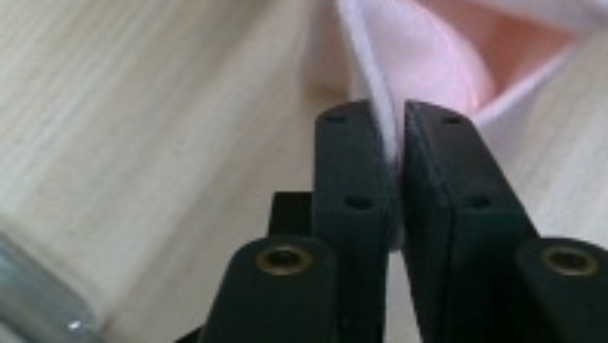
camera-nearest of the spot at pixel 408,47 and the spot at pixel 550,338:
The spot at pixel 550,338.
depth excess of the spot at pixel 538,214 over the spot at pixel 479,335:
61 millimeters.
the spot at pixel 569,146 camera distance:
148 millimeters.
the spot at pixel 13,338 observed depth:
132 millimeters.
